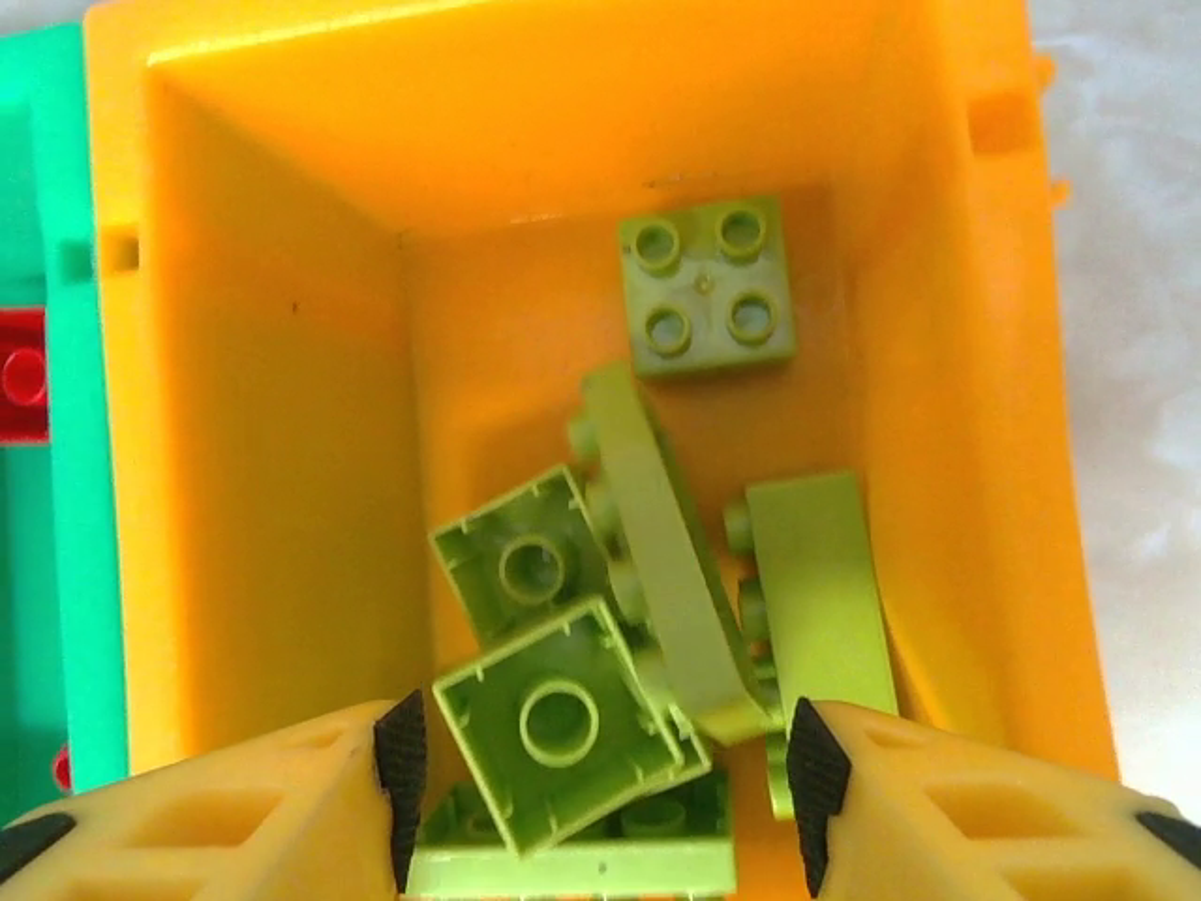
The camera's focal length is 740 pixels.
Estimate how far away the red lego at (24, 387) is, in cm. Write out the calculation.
Actual span ≈ 3.1 cm
Edges: (24, 310), (24, 442)
Span in the image = 442 - 310 = 132 px
Depth = focal length · actual span / span in the image = 740 · 3.1 / 132 = 17.4 cm
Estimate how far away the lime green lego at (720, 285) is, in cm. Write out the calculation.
Actual span ≈ 3.0 cm
Edges: (626, 298), (786, 277)
Span in the image = √((786 - 626)² + (298 - 277)²) = 161 px
Depth = focal length · actual span / span in the image = 740 · 3.0 / 161 = 13.8 cm
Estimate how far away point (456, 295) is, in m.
0.17
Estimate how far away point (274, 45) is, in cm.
10.1
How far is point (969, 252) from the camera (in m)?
0.08
